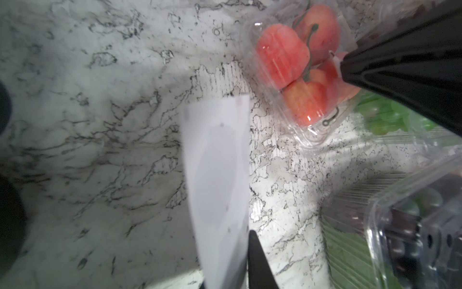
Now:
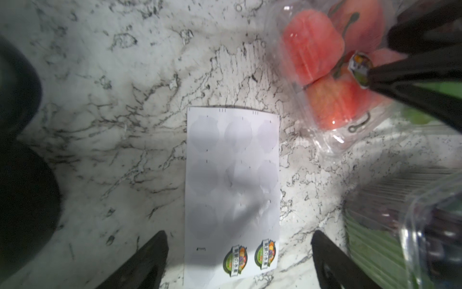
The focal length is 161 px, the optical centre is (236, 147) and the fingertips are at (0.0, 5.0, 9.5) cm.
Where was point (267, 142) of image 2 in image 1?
[246, 154]
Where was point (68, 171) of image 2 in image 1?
[36, 191]
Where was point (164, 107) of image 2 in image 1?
[144, 122]
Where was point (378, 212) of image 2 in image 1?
[349, 216]
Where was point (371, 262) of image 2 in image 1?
[346, 265]
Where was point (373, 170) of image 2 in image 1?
[344, 177]
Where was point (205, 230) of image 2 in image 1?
[185, 244]
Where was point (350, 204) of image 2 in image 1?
[325, 210]
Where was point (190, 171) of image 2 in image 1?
[171, 185]
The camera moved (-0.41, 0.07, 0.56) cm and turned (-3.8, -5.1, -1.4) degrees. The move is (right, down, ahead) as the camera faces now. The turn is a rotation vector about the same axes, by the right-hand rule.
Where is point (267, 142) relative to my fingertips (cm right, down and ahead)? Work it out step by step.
Same point in image 1: (246, 154)
Lens distortion: small
Without the rotation = (246, 154) rotated by (3.8, 5.1, 1.4) degrees = (260, 144)
Disparity in x = 260 - 267 = -7 px, too small to triangulate
Depth by eye ≈ 12.7 cm
Right of the camera = (x - centre x) * depth / focal length = (267 - 236) * 12.7 / 161 = 2.4 cm
Down from the camera = (y - centre y) * depth / focal length = (142 - 147) * 12.7 / 161 = -0.4 cm
From the fingertips = (right, down, depth) - fingertips = (2.4, -0.4, 12.7) - (0.0, 5.0, 9.5) = (2.4, -5.4, 3.2) cm
Is that point where the fingertips would close? no
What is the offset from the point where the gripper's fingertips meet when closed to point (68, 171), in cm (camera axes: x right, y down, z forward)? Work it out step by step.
Same point in image 1: (36, 191)
Lens distortion: small
Without the rotation = (36, 191) rotated by (3.8, 5.1, 1.4) degrees = (70, 172)
Disparity in x = 70 - 68 = 2 px, too small to triangulate
Depth by eye ≈ 9.3 cm
Right of the camera = (x - centre x) * depth / focal length = (68 - 236) * 9.3 / 161 = -9.7 cm
Down from the camera = (y - centre y) * depth / focal length = (171 - 147) * 9.3 / 161 = 1.4 cm
From the fingertips = (right, down, depth) - fingertips = (-9.7, 1.4, 9.3) - (0.0, 5.0, 9.5) = (-9.7, -3.6, -0.2) cm
Is that point where the fingertips would close? no
